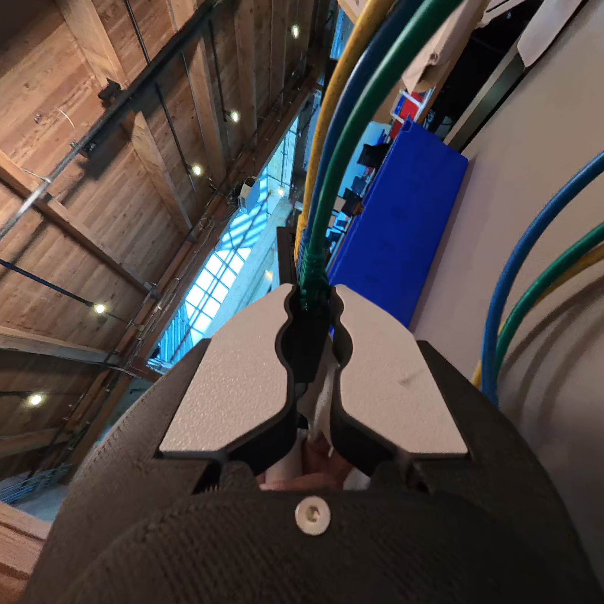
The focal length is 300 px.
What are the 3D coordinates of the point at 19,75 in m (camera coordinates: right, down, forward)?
(-2.088, -1.670, 2.337)

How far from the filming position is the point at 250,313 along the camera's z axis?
0.351 ft

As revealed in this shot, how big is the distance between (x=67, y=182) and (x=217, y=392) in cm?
397.6

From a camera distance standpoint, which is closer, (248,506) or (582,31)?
(248,506)

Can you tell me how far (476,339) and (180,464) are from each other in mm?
202

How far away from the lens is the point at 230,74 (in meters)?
4.789

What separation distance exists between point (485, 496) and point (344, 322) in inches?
2.33

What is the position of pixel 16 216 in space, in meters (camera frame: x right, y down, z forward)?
(-2.091, -0.626, 2.300)

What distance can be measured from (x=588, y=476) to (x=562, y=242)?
4.89 inches

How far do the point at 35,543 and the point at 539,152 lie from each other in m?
1.045

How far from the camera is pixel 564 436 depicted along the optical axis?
115 millimetres

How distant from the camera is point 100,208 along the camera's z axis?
11.916ft

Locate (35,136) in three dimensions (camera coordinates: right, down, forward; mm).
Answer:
(-2223, -1375, 2626)

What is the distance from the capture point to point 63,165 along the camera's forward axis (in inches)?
97.28

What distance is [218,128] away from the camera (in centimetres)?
464.4

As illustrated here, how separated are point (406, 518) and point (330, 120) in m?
0.095

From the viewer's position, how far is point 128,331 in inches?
199.57

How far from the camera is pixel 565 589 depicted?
0.141 ft

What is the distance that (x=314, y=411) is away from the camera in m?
0.214

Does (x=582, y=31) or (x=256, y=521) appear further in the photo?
(x=582, y=31)
